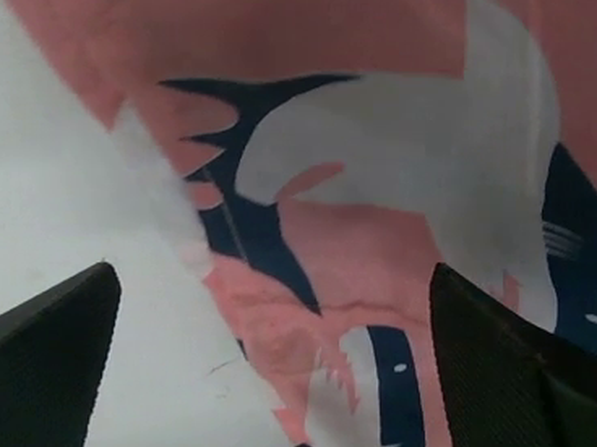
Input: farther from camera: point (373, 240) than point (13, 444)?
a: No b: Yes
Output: b: Yes
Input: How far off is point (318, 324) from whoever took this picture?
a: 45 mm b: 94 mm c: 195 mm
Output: c: 195 mm
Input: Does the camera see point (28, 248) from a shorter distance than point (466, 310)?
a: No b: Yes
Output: a: No
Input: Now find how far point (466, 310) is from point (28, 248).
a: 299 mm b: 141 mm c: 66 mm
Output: b: 141 mm
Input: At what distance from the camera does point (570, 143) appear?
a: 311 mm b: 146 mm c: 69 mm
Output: b: 146 mm
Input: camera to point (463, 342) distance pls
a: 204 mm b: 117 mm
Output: b: 117 mm
